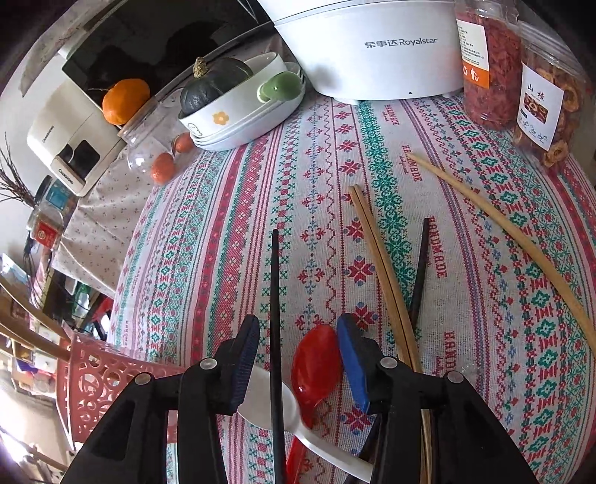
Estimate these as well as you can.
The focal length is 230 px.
The black chopstick at x=274, y=298 is at a depth of 0.14 metres.
From the camera's viewpoint, the closer of the dark squash at x=212, y=89 and the red spoon at x=317, y=368 is the red spoon.
The white spoon at x=265, y=398 lies at roughly 0.11 metres from the camera.
Going straight from the point at x=212, y=331 to the red spoon at x=317, y=368 covers 0.09 metres.
The camera is separated from the point at x=212, y=331 by 0.16 metres.
The segment joining the dark squash at x=212, y=89 and the white spoon at x=265, y=398 has a length of 0.28 metres.
Between the point at x=278, y=242 and the point at x=229, y=157, the one closer to the camera is the point at x=278, y=242.
